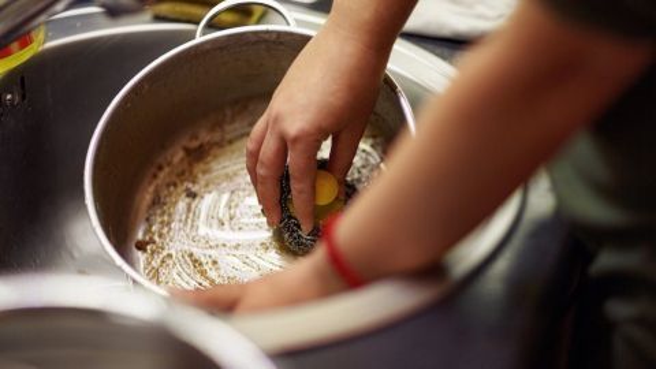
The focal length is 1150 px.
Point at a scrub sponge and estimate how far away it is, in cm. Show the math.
Pixel: (320, 209)
Edges: (284, 246), (332, 175)
Size in the image = √((332 - 284)² + (246 - 175)²) = 86 px
Real size ≈ 8.8 cm
Distance from the camera = focal length × real size / size in the image = 1150 × 8.8 / 86 = 117.7 cm
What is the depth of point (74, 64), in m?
1.300
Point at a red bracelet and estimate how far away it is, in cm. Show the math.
Pixel: (338, 256)
Edges: (324, 223), (353, 287)
Size in the image = √((353 - 324)² + (287 - 223)²) = 70 px
Real size ≈ 5.4 cm
Distance from the camera = focal length × real size / size in the image = 1150 × 5.4 / 70 = 88.7 cm
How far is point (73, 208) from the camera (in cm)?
131.1
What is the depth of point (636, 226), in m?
0.924
